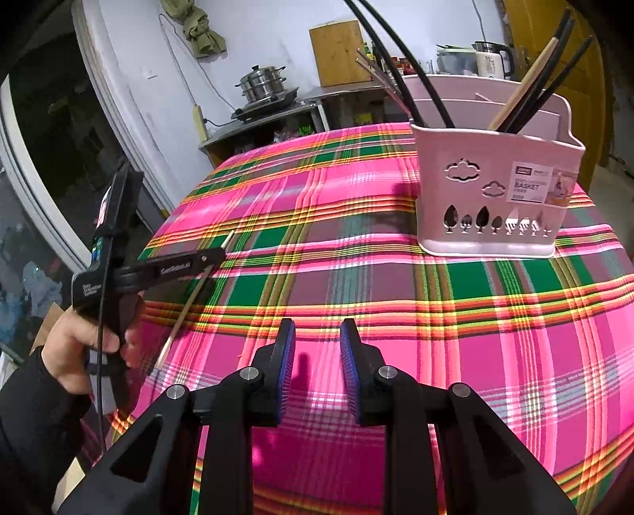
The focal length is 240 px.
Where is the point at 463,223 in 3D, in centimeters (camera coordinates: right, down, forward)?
(11.8, -3.5, 16.8)

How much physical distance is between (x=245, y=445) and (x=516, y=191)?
0.687ft

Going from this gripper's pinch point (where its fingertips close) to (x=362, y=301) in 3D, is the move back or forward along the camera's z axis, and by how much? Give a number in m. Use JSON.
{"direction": "forward", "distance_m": 0.055}

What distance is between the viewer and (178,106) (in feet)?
3.293

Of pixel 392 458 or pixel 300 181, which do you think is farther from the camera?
pixel 300 181

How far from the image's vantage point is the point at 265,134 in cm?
130.1

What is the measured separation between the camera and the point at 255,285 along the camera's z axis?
23.4 cm

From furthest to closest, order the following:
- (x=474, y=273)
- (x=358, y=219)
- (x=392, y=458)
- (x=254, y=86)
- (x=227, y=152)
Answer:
(x=227, y=152) > (x=254, y=86) > (x=358, y=219) > (x=474, y=273) > (x=392, y=458)

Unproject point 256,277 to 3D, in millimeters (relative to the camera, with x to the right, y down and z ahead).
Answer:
(-60, 12, 241)

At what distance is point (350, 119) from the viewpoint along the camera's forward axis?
4.247 feet

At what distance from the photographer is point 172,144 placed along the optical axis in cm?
104.6

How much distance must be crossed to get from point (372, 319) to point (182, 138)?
4.728ft

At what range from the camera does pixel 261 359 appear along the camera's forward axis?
91 millimetres

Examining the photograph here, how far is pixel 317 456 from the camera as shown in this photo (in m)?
0.117

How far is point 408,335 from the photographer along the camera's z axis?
155 millimetres

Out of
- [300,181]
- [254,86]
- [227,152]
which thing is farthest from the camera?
[227,152]

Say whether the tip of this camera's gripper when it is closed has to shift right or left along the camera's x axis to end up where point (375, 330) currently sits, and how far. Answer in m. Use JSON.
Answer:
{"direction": "right", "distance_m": 0.041}

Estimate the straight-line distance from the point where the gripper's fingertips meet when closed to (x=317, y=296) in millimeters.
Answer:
75

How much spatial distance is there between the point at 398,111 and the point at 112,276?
1.563m

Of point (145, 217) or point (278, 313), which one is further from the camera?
point (145, 217)

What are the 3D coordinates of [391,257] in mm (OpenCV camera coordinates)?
(65, -7, 204)

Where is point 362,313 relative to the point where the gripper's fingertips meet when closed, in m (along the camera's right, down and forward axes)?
(0.034, -0.001, 0.049)

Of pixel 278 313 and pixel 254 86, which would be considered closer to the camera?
pixel 278 313

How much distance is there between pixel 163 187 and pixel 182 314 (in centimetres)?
122.5

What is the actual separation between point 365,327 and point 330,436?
8.0cm

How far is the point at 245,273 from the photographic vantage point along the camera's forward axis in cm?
25.1

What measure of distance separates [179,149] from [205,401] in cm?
144.6
